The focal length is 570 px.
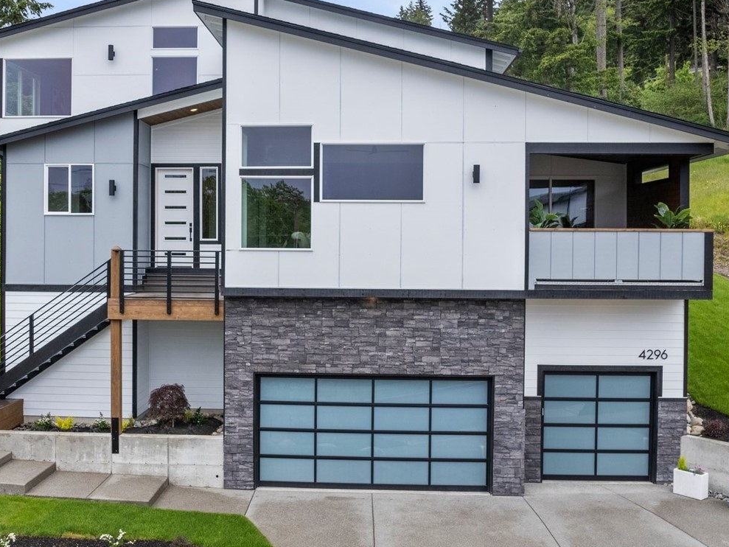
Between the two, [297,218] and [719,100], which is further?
[719,100]

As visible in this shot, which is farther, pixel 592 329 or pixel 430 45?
pixel 430 45

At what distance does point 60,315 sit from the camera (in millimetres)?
11002

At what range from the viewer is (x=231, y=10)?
344 inches

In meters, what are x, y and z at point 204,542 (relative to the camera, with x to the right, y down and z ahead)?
(-2.15, 3.56, 7.66)

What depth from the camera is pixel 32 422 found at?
10.8m

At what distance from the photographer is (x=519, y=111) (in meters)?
9.47

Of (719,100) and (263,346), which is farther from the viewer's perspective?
(719,100)

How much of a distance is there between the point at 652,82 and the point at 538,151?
34.3 metres

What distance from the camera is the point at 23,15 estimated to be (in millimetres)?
27843

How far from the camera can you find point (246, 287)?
9406 mm

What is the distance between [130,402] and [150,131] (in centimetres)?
548

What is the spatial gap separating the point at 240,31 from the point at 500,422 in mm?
7828

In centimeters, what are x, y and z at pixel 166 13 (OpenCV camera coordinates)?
(-470, -613, 1287)

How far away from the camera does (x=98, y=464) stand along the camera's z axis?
9.55 metres

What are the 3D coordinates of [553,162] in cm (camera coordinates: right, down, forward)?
(382, -230, 1195)

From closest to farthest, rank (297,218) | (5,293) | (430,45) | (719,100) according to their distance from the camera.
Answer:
(297,218) → (5,293) → (430,45) → (719,100)

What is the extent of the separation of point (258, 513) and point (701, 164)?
2499 centimetres

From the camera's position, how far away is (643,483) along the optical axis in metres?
10.6

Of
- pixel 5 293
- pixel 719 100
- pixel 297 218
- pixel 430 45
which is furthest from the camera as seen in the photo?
pixel 719 100

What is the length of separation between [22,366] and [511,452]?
8859mm

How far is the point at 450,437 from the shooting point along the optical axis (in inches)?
400

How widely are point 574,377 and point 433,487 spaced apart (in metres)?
3.11
